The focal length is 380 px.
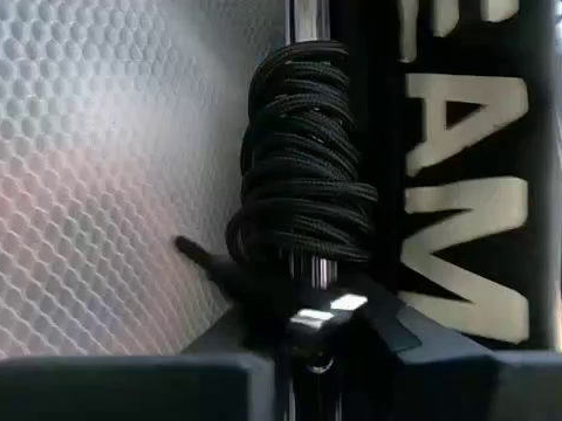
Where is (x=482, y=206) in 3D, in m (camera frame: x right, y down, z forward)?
(0.052, -0.001, 0.098)

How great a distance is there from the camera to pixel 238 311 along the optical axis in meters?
0.07

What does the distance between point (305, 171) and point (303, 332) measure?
43mm

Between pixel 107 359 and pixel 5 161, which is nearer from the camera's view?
pixel 107 359

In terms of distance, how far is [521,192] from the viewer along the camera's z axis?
0.09 meters

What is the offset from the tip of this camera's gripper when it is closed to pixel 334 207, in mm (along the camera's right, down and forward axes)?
(5, -20, -9)

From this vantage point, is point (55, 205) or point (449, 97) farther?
point (55, 205)

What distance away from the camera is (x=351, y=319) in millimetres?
73

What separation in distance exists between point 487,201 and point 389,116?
3.5cm

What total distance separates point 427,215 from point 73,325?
0.451 ft

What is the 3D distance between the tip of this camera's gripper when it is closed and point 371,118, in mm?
49

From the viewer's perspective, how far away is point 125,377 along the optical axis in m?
0.03

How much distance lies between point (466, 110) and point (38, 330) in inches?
6.41

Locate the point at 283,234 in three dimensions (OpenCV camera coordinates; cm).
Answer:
(0.1, 0.6, 9.5)

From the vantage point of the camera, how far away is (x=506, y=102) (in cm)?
9.7

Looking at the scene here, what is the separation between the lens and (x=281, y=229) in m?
0.10

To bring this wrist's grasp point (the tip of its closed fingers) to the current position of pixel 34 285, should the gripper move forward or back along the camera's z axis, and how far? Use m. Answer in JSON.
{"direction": "forward", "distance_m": 0.033}

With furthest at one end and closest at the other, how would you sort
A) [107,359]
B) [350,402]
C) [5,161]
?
[5,161]
[350,402]
[107,359]

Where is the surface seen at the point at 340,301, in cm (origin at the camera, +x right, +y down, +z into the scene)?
(1.2, 1.8, 7.6)

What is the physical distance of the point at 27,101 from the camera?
15.0cm

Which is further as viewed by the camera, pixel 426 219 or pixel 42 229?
pixel 42 229

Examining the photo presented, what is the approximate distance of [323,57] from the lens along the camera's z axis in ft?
0.36

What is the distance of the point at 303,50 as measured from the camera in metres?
0.11

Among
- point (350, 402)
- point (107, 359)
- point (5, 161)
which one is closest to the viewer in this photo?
point (107, 359)

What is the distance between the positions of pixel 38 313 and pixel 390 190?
13.5 cm

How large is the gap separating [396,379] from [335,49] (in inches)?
3.46

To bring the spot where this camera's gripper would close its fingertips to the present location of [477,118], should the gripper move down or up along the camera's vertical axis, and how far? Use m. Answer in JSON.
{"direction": "up", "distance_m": 0.043}
